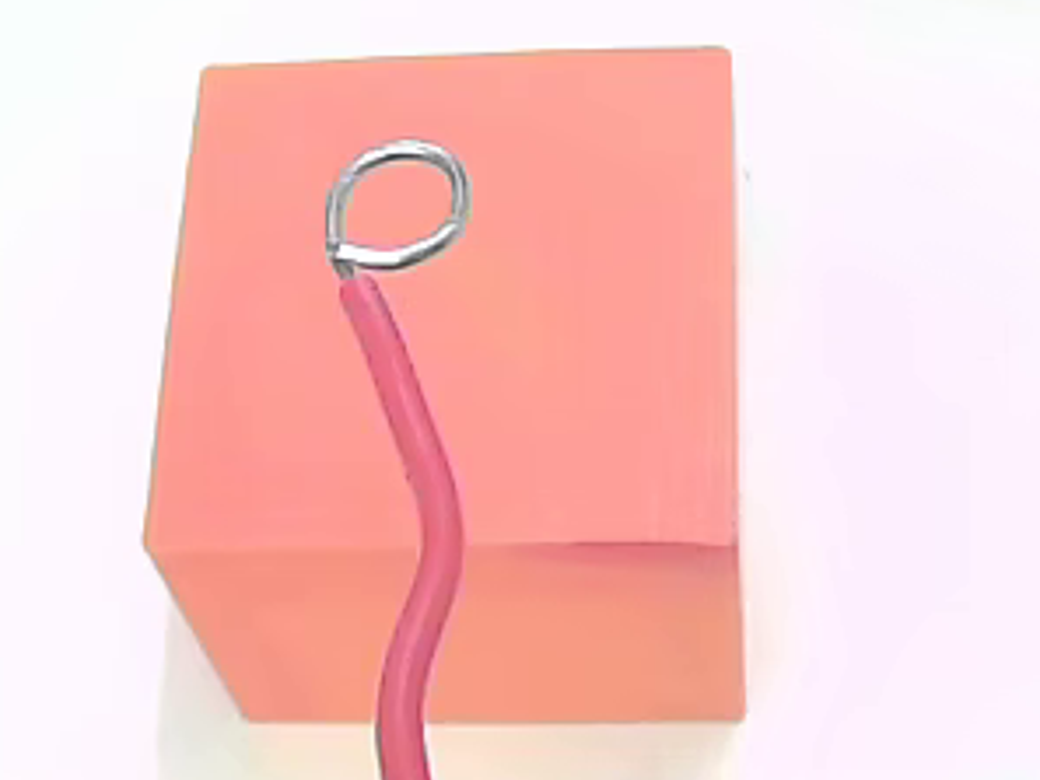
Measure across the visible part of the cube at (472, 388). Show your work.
Physical span ≈ 5.2 cm
Edge pixels: (163, 394), (737, 384)
Span in pixels = √((737 - 163)² + (394 - 384)²) = 574 px
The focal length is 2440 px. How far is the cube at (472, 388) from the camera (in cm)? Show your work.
Depth = focal length × physical span / span in pixels = 2440 × 5.2 / 574 = 22.1 cm
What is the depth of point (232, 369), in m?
0.216
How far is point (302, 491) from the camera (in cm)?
21.1
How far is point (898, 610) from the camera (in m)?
0.256
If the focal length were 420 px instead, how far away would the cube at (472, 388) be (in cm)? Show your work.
Depth = focal length × physical span / span in pixels = 420 × 5.2 / 574 = 3.8 cm
